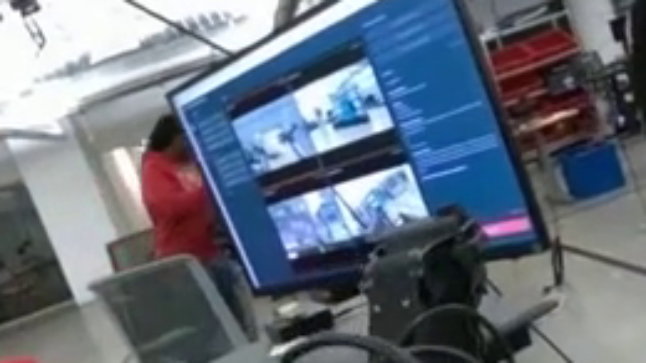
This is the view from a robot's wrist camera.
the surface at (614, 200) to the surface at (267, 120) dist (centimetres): 539
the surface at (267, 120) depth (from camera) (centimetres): 139
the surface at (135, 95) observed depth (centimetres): 537
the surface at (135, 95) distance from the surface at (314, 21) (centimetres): 431
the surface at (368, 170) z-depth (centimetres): 125
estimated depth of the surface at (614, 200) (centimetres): 620
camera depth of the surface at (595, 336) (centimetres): 383
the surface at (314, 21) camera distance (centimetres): 123
